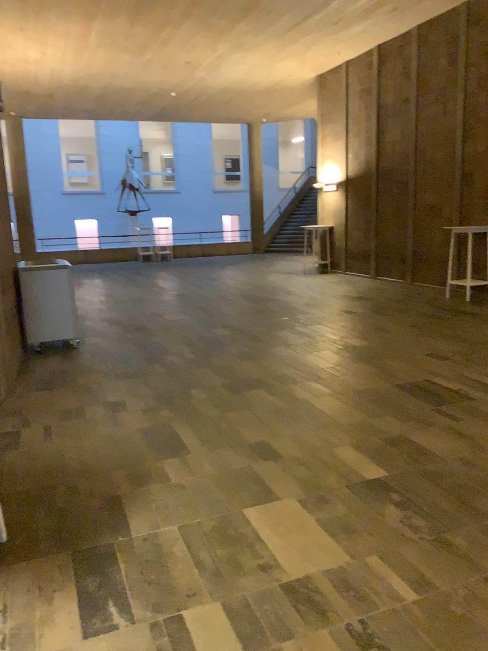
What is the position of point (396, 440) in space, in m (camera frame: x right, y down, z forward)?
(1.03, 0.82, 3.62)

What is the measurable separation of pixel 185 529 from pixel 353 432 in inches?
60.7

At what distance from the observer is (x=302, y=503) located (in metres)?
2.86

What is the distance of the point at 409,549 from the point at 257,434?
1.49m

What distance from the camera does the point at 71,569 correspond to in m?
2.40

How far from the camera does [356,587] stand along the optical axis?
7.26ft

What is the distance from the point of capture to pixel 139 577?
2.32m

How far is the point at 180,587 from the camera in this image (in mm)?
2250

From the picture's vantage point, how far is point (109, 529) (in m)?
2.69

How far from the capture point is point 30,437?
12.6ft

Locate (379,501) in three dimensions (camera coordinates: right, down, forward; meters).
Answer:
(0.72, 0.97, 2.86)

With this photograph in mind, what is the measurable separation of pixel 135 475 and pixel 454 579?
71.8 inches

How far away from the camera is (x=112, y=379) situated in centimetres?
494

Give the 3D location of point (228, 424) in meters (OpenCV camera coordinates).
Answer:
(-0.10, 0.78, 3.95)

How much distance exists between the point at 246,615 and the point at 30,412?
9.30 ft

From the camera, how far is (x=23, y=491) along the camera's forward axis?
121 inches
